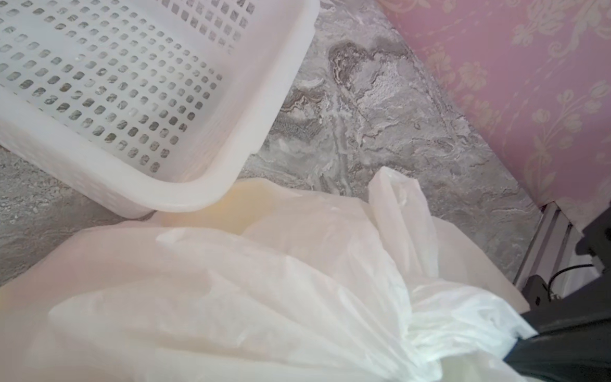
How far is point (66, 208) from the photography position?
221 mm

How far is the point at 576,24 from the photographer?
1.872ft

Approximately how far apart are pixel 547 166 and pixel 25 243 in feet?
2.409

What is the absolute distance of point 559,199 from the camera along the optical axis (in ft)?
2.139

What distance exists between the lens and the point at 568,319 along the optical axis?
136mm

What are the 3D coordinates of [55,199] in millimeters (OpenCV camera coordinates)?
(-169, 5, 219)

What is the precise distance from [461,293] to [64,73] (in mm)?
300

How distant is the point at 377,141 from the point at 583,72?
363 mm

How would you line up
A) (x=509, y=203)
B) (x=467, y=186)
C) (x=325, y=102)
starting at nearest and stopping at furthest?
1. (x=325, y=102)
2. (x=467, y=186)
3. (x=509, y=203)

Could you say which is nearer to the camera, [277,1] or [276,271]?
[276,271]

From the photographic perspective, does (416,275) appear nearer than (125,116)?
Yes

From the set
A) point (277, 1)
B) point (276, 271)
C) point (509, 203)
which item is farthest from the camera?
point (509, 203)

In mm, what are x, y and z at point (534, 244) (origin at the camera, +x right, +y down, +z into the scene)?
(328, 74, 549)

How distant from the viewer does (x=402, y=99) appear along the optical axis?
0.546 m

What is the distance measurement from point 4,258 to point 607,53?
2.449ft

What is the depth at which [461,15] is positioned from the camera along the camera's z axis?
648mm

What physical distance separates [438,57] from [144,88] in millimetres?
568

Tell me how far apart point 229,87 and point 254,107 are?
5.91 inches

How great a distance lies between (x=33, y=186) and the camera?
215 millimetres

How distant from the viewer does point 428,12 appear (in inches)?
26.64

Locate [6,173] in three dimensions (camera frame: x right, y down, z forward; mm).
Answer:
(-196, -11, 210)

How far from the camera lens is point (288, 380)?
93 millimetres
